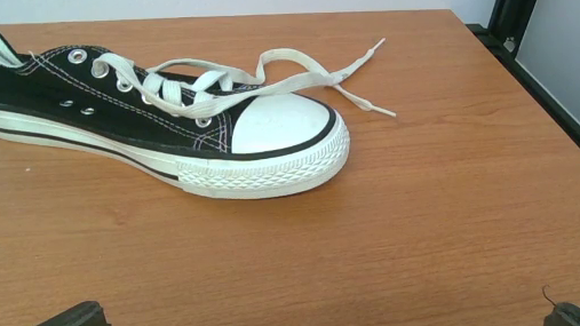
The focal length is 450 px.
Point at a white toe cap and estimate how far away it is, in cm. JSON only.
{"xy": [277, 121], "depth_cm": 24.3}
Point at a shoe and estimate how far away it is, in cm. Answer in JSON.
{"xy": [219, 133], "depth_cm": 23.8}
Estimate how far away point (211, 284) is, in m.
0.21
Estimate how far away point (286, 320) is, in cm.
20.2
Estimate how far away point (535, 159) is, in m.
0.30
